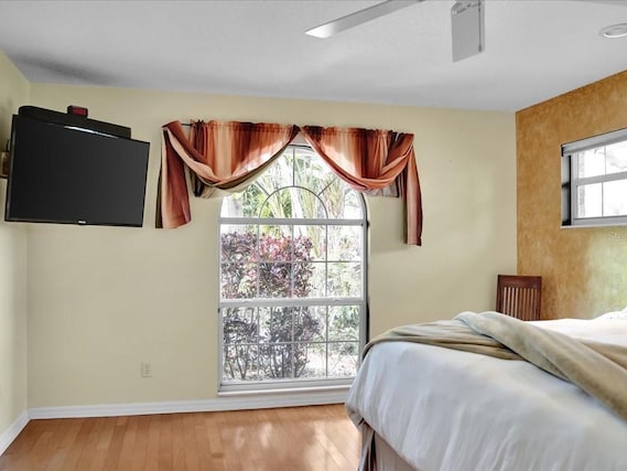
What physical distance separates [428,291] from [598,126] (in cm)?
176

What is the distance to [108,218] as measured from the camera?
353 cm

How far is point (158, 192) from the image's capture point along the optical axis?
13.4 feet

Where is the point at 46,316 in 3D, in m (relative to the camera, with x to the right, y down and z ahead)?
(-1.88, 0.57, 3.94)

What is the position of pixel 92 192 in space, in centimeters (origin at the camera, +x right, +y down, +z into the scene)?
(-134, -26, 339)

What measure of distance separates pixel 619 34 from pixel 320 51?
1659 millimetres

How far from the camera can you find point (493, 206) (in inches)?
188

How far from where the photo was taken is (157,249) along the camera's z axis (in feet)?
13.5

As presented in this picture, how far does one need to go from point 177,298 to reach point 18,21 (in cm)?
209

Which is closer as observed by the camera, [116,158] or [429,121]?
[116,158]

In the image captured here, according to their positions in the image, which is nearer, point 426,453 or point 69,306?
point 426,453

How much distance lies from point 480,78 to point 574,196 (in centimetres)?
119

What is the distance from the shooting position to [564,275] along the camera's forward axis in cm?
426

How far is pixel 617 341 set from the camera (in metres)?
2.55

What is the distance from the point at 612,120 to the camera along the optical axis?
3.81 m

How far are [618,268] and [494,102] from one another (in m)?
1.59

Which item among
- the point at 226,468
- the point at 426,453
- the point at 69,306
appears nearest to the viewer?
the point at 426,453

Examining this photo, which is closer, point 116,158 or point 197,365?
point 116,158

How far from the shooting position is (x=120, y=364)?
4056mm

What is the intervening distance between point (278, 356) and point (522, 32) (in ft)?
9.41

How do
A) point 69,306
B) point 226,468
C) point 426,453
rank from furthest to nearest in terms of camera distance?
point 69,306 → point 226,468 → point 426,453

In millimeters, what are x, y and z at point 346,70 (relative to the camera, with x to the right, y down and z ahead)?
(218, -1088, 3691)

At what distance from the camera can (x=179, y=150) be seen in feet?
13.3
